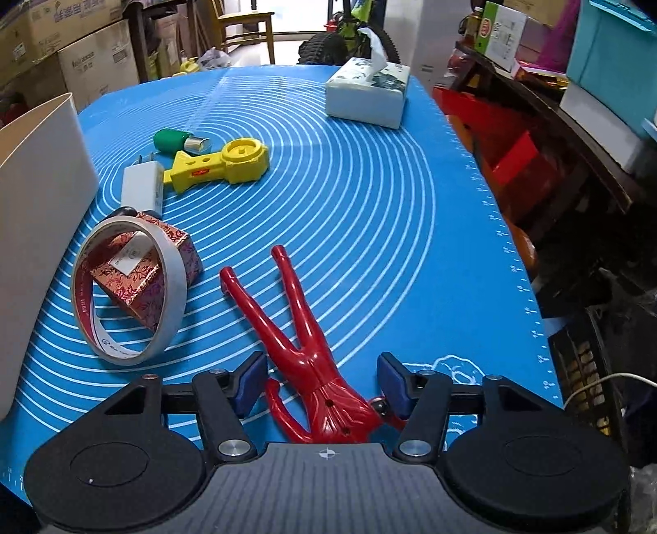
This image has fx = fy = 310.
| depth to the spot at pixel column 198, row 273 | 20.2 cm |
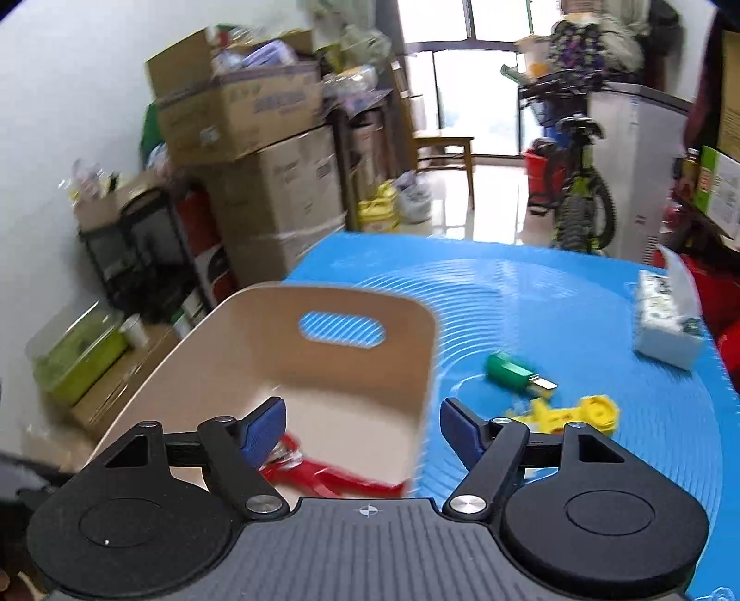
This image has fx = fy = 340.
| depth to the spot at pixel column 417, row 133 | 176.5 cm |
